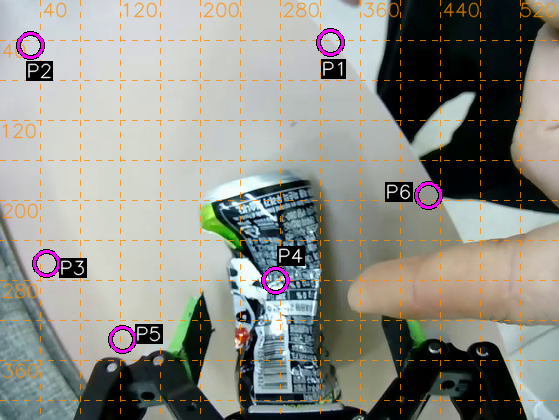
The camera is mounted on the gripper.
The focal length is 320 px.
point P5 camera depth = 0.18 m
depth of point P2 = 0.19 m
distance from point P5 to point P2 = 0.26 m
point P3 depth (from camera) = 0.19 m
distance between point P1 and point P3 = 0.24 m
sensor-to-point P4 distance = 0.13 m
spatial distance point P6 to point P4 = 0.09 m
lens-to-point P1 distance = 0.16 m
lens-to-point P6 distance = 0.15 m
